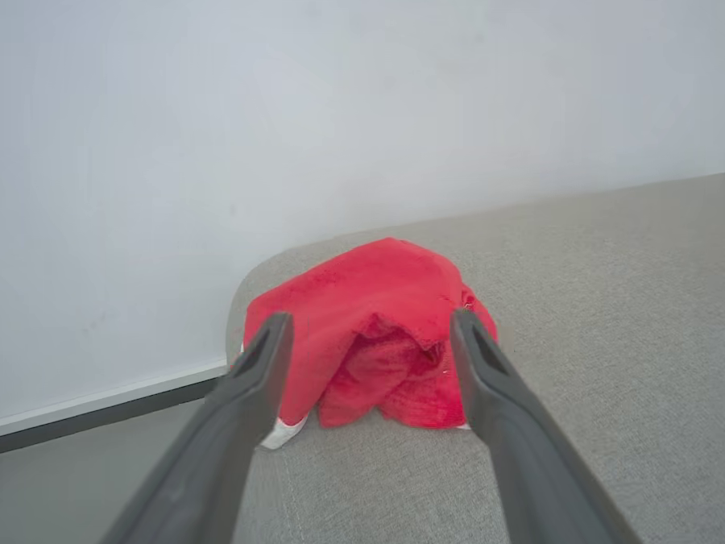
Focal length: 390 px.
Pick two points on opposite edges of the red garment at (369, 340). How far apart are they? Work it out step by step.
Actual size: about 12.3 cm
Edges: (369, 410), (370, 244)
Apparent size = sqrt((370 - 369)^2 + (410 - 244)^2) = 166 px
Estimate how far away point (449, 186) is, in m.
0.65
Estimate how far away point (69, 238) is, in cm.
51.0
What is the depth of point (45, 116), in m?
0.43
